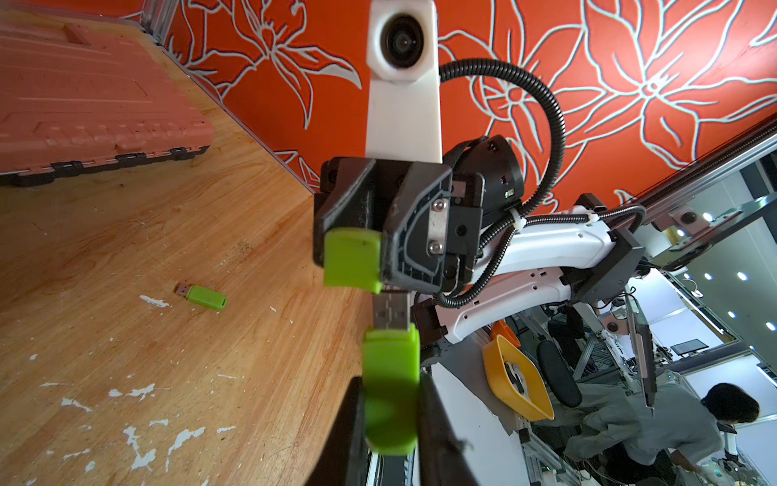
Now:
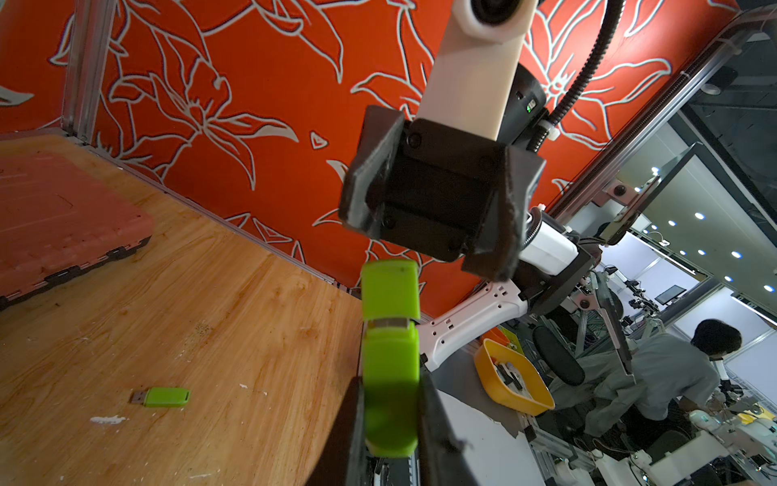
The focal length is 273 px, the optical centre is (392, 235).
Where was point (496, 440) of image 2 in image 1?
[492, 434]
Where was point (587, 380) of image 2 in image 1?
[581, 406]
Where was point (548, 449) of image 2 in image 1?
[538, 455]
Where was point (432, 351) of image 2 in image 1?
[453, 325]
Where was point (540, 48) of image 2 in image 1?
[645, 38]
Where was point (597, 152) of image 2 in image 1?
[675, 171]
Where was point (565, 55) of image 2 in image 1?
[673, 53]
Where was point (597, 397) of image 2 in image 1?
[585, 425]
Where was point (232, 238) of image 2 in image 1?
[278, 170]
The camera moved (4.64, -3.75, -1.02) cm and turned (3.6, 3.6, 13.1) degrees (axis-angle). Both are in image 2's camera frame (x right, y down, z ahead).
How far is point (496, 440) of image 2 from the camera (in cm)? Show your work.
Match in image 1: (492, 434)
Lens distortion: small, but non-square pixels can throw off triangulation
Estimated depth ~ 63.0 cm
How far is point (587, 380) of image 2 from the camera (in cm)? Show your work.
Match in image 1: (581, 406)
Lens distortion: small, but non-square pixels can throw off triangulation
Estimated depth ~ 225.4 cm
